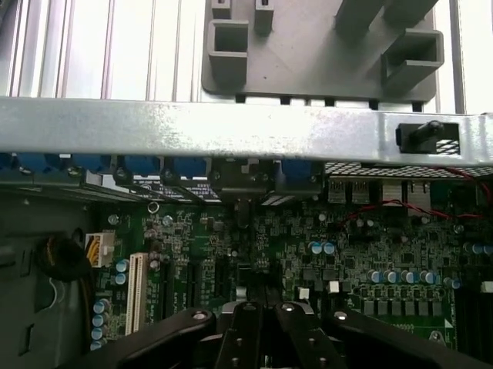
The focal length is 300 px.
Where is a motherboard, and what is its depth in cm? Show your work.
Position in the image: (396, 260)
Edge pixels: (96, 274), (461, 274)
Apparent size = 461 - 96 = 365 px
Real size ≈ 28.0 cm
Distance from the camera = focal length * real size / apparent size = 300 * 28.0 / 365 = 23.0 cm
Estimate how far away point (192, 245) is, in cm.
23.2
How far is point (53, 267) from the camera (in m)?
0.17
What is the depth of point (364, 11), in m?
0.25
